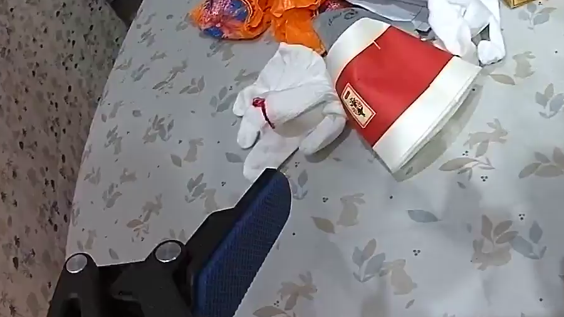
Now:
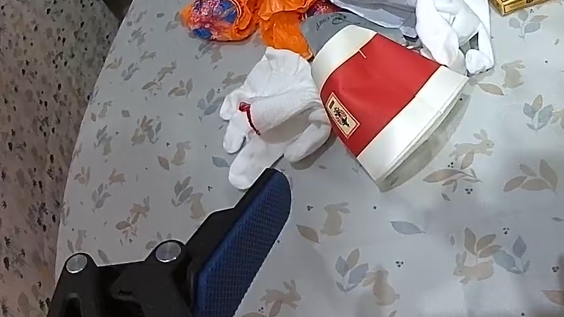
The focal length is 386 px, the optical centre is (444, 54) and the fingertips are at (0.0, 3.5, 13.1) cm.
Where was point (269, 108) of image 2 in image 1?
[283, 102]
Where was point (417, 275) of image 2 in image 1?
[434, 263]
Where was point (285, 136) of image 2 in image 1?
[300, 130]
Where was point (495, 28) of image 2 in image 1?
[505, 20]
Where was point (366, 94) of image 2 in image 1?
[381, 85]
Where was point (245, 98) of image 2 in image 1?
[259, 93]
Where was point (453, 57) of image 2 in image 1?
[465, 48]
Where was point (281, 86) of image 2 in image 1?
[295, 80]
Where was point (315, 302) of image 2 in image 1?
[332, 293]
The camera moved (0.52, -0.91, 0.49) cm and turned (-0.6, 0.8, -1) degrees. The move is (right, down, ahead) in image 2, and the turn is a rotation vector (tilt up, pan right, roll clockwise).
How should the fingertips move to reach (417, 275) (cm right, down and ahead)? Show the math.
In image 1: (434, 263)
Lens distortion: too large to triangulate
Depth by eye ≈ 20.0 cm
Right of the camera ≈ -1.6 cm
Down from the camera ≈ 13.0 cm
From the fingertips = (right, down, depth) - fingertips = (-1.6, 13.0, 20.0) - (0.0, 3.5, 13.1) = (-1.6, 9.5, 6.9) cm
Between the fingers? no
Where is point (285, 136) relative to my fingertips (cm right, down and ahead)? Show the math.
In image 1: (300, 130)
Lens distortion: too large to triangulate
Depth by eye ≈ 25.2 cm
Right of the camera ≈ -11.2 cm
Down from the camera ≈ 5.8 cm
From the fingertips = (right, down, depth) - fingertips = (-11.2, 5.8, 25.2) - (0.0, 3.5, 13.1) = (-11.2, 2.3, 12.1) cm
Between the fingers? no
